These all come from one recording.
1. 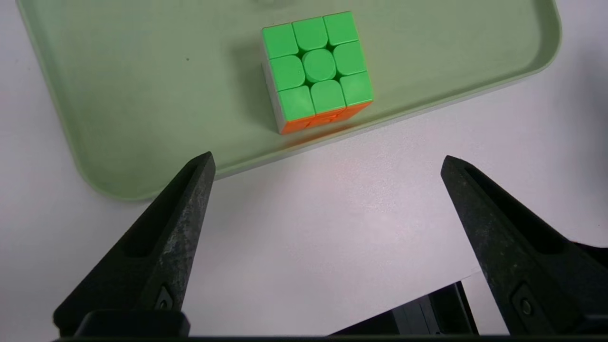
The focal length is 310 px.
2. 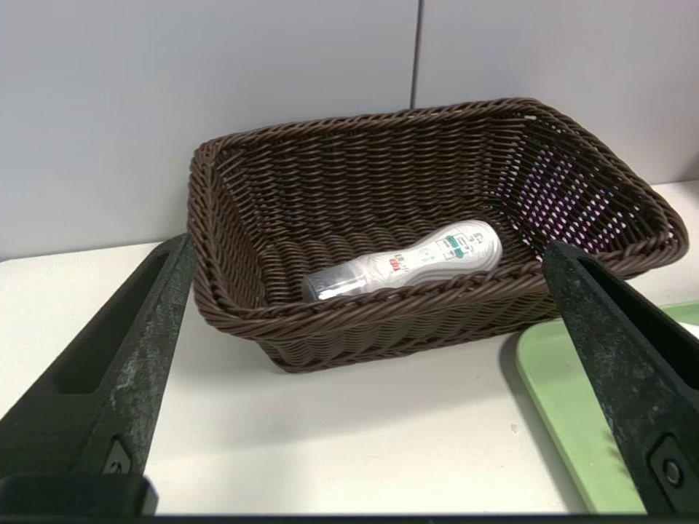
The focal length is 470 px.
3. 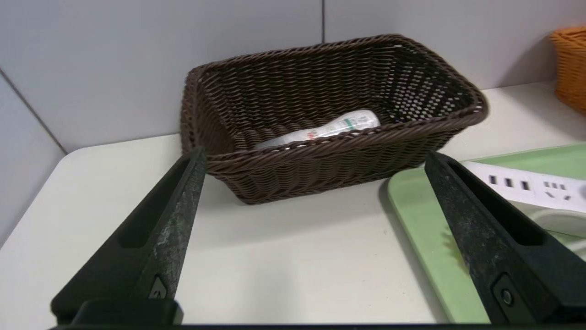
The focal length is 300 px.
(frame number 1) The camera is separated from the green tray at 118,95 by 0.22 m.
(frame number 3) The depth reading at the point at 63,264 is 0.30 m.
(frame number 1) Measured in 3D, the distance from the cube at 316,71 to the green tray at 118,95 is 0.15 m.
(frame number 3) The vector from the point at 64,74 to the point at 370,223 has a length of 0.42 m.
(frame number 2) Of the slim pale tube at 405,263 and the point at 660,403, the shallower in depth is the point at 660,403.
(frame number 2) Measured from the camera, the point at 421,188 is 0.42 m away.
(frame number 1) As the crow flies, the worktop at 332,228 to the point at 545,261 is 0.18 m.
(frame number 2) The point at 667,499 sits 0.08 m from the camera.
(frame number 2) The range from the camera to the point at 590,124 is 0.44 m.
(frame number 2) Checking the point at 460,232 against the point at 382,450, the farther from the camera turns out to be the point at 460,232.
